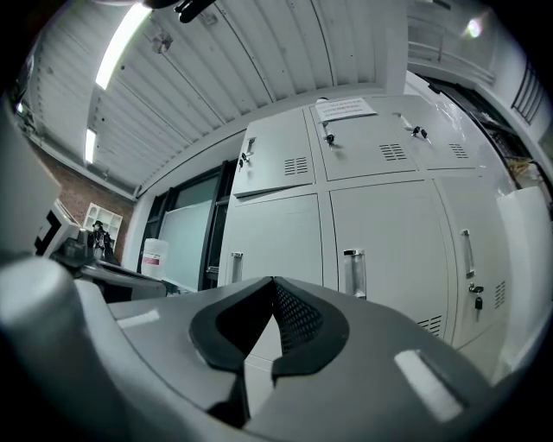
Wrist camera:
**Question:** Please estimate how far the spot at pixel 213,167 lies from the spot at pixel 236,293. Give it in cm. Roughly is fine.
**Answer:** 227

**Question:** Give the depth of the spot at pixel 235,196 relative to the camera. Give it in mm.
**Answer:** 419

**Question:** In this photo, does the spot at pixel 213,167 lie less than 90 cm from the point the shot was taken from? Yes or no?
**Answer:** no

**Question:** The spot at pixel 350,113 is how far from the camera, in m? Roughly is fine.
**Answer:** 0.36

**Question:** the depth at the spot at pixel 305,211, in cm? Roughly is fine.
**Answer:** 32

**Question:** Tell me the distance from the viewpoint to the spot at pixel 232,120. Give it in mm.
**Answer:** 1485

